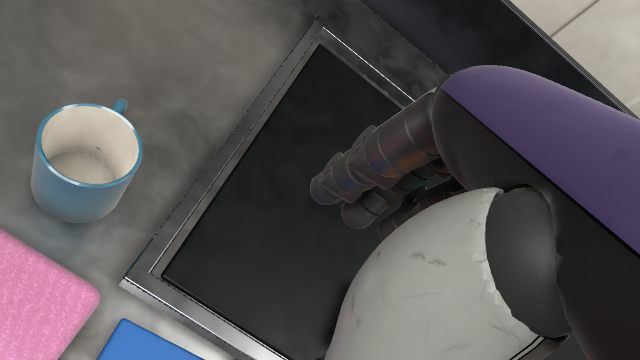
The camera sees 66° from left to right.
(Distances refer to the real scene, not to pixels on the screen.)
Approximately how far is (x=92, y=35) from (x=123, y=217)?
0.806ft

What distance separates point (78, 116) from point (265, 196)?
24.0cm

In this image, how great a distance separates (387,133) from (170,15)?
0.550 metres

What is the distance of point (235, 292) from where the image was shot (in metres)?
0.555

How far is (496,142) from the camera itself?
5.85 inches

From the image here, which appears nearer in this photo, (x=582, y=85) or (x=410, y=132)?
(x=410, y=132)

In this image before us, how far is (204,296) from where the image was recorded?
21.06 inches

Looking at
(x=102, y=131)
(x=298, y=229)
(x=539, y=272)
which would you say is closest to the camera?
(x=539, y=272)

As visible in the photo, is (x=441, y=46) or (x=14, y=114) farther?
(x=441, y=46)

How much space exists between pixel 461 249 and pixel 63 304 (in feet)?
1.383

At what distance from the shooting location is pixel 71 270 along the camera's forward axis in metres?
0.483

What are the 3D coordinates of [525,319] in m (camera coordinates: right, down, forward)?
(0.050, 0.034, 0.121)

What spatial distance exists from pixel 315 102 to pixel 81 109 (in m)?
0.369

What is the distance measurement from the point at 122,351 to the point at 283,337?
0.173 meters

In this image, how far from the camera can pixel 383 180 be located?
11.09 inches

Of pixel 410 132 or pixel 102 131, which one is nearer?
pixel 410 132

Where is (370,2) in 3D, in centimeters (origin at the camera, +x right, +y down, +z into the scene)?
(9.8, -34.3, 96.1)

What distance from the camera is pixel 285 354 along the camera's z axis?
553mm

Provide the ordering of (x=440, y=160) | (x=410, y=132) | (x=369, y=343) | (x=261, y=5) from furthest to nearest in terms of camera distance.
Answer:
(x=261, y=5) > (x=440, y=160) > (x=410, y=132) > (x=369, y=343)

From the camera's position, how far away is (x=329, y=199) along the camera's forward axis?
338 millimetres

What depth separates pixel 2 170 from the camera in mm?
492

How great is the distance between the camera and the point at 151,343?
1.585 ft

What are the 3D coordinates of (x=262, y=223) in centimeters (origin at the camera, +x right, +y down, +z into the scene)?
(-7.1, 5.4, 61.5)
